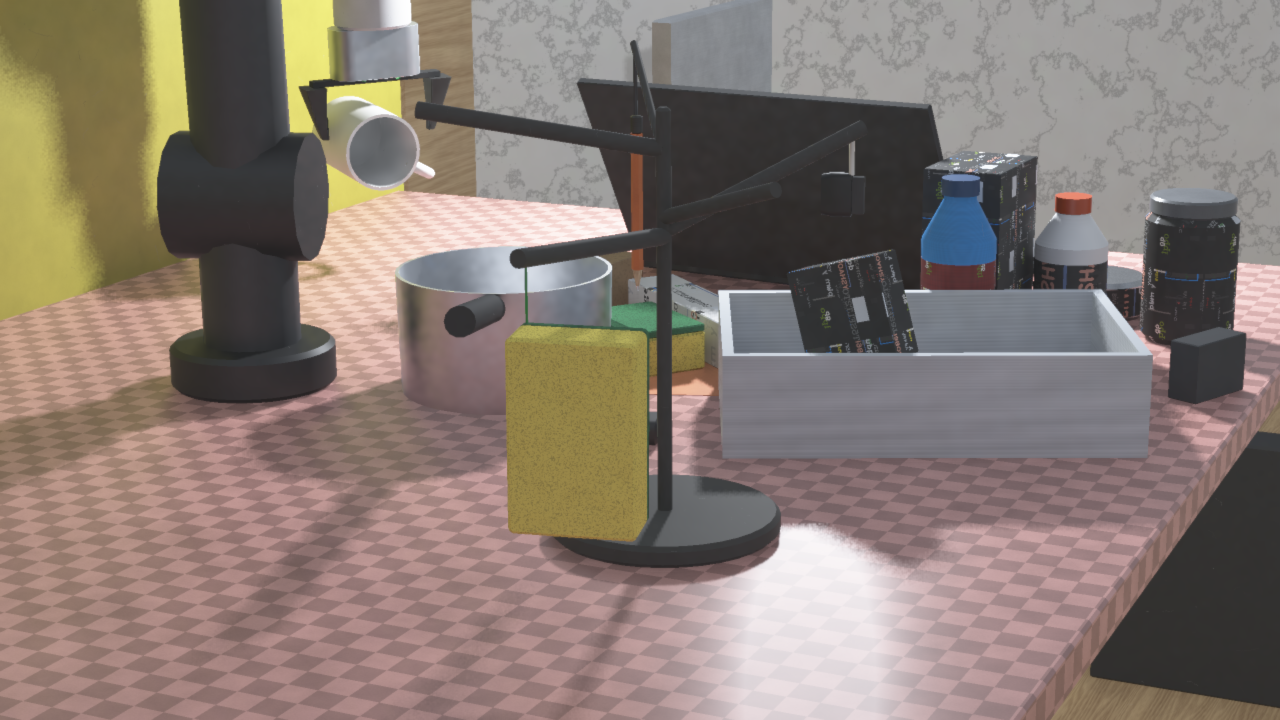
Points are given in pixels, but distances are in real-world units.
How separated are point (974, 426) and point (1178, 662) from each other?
2.058 meters

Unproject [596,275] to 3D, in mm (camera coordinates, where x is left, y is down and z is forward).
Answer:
(35, -68, 1790)

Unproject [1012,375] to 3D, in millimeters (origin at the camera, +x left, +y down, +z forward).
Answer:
(-261, 11, 1563)

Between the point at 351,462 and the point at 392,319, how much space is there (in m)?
0.419

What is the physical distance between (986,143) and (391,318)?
303.2 cm

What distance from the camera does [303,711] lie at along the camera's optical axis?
1168mm

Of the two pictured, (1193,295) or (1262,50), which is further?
(1262,50)

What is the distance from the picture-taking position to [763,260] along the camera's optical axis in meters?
2.099

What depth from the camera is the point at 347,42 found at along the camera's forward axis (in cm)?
209.9

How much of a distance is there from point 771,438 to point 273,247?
0.425m

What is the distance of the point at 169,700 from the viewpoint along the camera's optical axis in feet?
3.881

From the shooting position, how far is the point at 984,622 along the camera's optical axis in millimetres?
1281

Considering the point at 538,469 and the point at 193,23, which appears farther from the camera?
the point at 193,23

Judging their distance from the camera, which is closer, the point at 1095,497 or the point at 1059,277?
the point at 1095,497

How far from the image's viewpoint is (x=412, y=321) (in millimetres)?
1708

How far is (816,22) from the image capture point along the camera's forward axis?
462.7 centimetres

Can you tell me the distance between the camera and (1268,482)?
3363 millimetres
